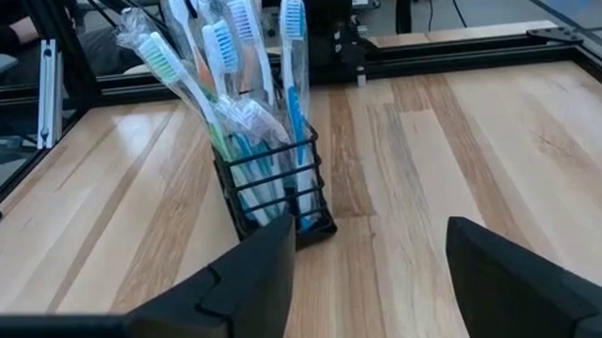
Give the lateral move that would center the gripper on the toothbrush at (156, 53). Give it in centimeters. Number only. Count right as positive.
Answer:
-11.6
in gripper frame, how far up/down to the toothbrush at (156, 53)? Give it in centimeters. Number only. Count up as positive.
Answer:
2.9
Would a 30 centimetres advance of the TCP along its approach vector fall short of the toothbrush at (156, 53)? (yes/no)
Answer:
no
